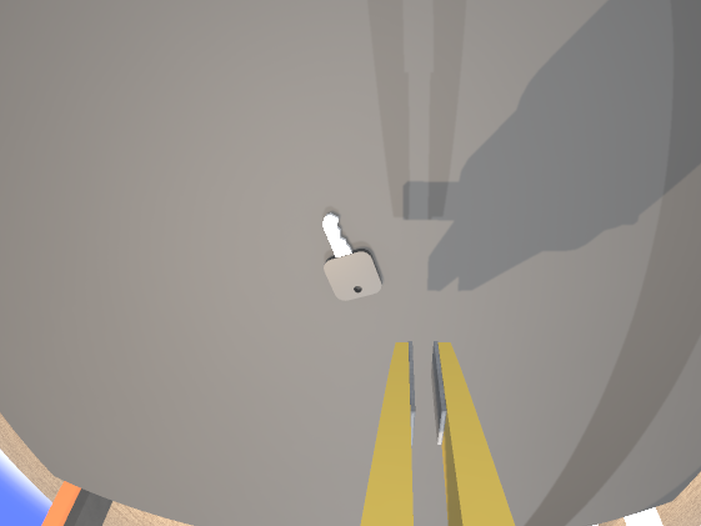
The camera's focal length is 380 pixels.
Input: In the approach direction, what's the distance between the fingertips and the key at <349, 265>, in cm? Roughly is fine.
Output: Around 4 cm.
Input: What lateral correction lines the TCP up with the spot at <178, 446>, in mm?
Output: 198 mm to the left.
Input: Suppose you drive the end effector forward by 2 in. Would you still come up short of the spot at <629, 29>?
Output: No.
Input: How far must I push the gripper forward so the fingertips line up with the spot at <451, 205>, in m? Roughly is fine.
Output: Around 0.04 m.
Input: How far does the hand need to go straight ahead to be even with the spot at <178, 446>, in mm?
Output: Around 49 mm.
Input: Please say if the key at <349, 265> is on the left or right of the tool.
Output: Left.
